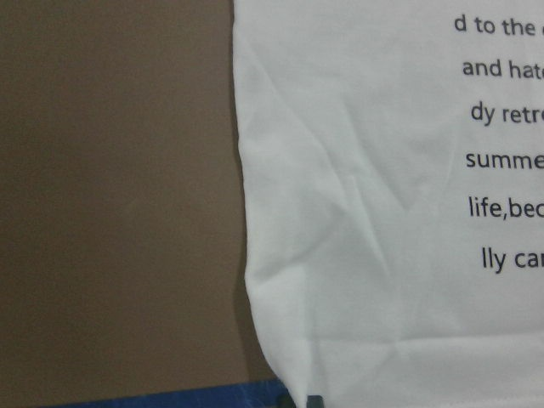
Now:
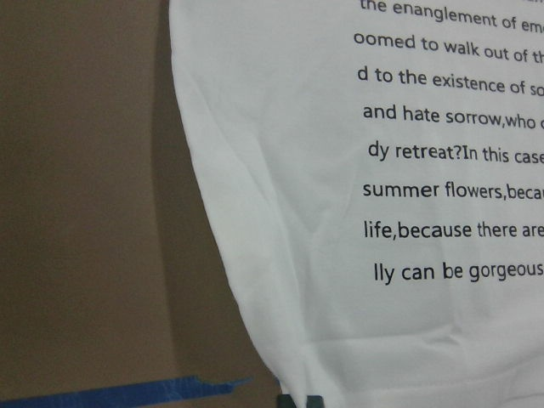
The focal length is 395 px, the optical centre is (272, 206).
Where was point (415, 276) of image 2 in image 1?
[530, 263]
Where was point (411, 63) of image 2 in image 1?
[517, 10]
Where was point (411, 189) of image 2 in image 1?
[523, 159]
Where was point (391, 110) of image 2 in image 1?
[495, 66]
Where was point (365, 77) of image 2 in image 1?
[463, 28]
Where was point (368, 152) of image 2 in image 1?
[471, 115]
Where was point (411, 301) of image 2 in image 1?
[527, 292]
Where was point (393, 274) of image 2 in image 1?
[505, 261]
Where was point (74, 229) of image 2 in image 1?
[135, 206]
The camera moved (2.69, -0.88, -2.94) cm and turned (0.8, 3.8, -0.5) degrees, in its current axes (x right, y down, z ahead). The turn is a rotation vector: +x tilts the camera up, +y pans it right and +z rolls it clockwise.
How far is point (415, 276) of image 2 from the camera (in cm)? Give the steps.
Same point in image 1: (530, 263)
Lens distortion: small
Without the rotation = (530, 263) rotated by (-0.8, -3.8, 0.5) degrees = (494, 268)
Disparity in x = 494 - 415 = 79 px
Pixels from centre = 494 - 272 = 222 px
Depth = (focal length * move right - pixels from centre * move ahead) / disparity = (395 * 2.69 - 222 * (-2.94)) / 79 = (1062.55 - (-652.68)) / 79 = 1715.23 / 79 = 21.7 cm
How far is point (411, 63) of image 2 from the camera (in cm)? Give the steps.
Same point in image 1: (517, 10)
Lens distortion: small
Without the rotation = (517, 10) rotated by (-0.8, -3.8, 0.5) degrees = (482, 26)
Disparity in x = 482 - 411 = 71 px
Pixels from centre = 482 - 272 = 210 px
Depth = (focal length * move right - pixels from centre * move ahead) / disparity = (395 * 2.69 - 210 * (-2.94)) / 71 = (1062.55 - (-617.4)) / 71 = 1679.95 / 71 = 23.7 cm
